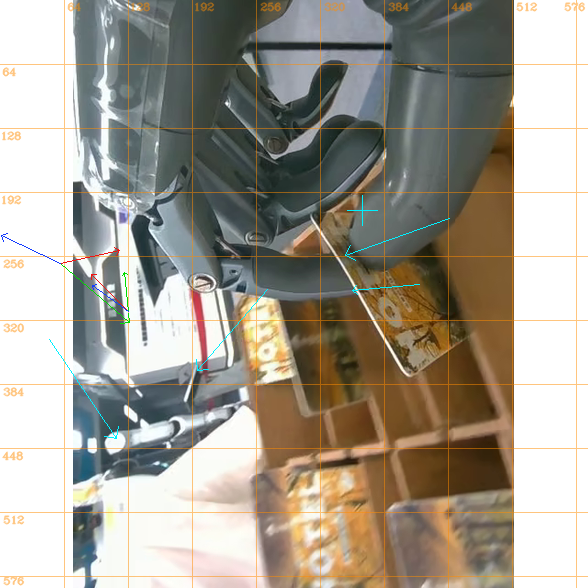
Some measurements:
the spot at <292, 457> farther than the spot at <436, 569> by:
7 centimeters.
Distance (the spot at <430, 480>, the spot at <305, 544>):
6 centimeters.
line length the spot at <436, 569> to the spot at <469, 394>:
6 centimeters.
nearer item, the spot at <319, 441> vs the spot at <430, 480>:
The spot at <430, 480>.
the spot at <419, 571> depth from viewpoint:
14 centimeters.
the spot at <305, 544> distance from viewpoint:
18 centimeters.
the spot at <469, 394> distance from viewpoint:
15 centimeters.
